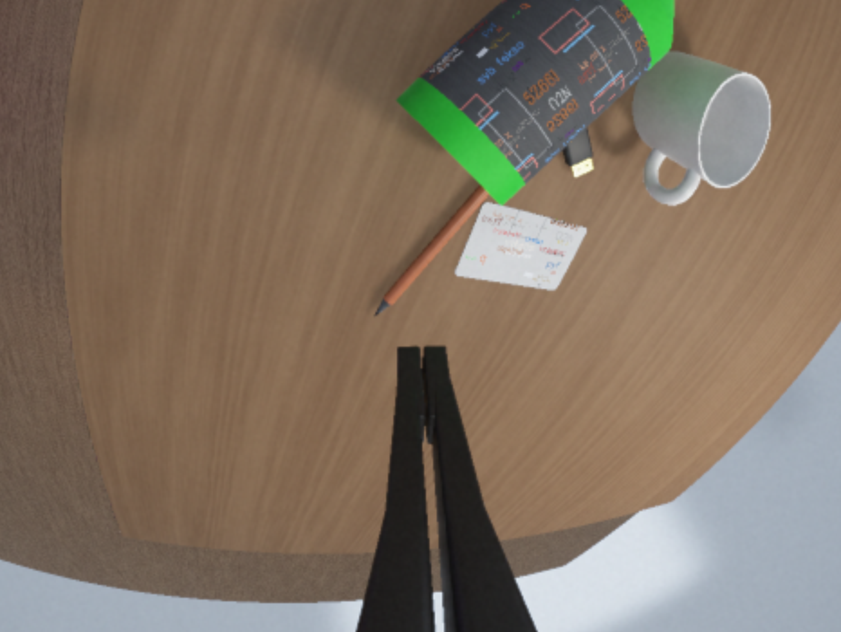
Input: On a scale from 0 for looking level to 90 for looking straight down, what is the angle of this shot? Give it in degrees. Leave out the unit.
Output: 48
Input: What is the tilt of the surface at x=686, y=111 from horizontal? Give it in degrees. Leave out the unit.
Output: 90
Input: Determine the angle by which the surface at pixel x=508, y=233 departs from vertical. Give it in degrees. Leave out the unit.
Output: 90
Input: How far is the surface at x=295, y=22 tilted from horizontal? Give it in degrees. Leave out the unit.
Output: 0
